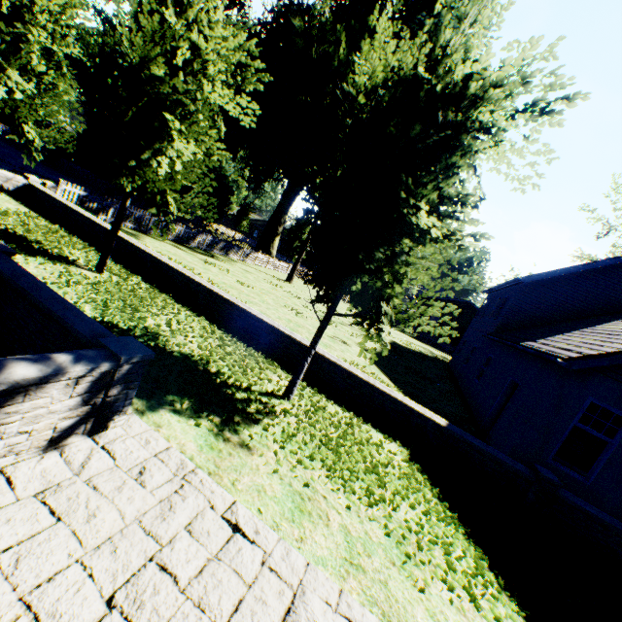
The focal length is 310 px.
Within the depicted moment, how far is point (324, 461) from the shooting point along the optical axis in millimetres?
5148

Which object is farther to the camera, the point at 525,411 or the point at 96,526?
the point at 525,411

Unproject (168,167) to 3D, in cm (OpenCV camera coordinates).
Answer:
(-346, -349, 756)

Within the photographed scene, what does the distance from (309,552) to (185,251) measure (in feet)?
61.8

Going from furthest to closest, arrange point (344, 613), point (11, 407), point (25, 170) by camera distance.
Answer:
point (25, 170), point (344, 613), point (11, 407)

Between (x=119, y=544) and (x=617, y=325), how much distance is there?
51.0ft

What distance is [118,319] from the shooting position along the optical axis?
657 centimetres

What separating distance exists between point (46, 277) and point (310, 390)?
657cm

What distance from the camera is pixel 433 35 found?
5090 millimetres

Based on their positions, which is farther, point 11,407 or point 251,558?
point 251,558

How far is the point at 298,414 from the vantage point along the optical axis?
6.15 m

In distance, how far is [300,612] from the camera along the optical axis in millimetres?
2842

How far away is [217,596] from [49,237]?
1104cm

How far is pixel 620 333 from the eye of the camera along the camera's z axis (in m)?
9.55

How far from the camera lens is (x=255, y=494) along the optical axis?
389 cm

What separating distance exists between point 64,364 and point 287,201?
140ft

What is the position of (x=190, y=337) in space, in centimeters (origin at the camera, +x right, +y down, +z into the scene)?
(-290, 64, 745)

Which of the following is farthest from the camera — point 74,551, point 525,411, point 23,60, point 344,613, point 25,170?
point 25,170

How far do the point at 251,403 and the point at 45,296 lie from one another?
354 cm

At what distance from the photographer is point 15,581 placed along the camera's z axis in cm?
219

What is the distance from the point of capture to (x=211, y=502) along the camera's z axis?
3.49 meters

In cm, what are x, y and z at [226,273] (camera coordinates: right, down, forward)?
(-503, -224, 1859)

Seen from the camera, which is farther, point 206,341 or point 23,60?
point 23,60
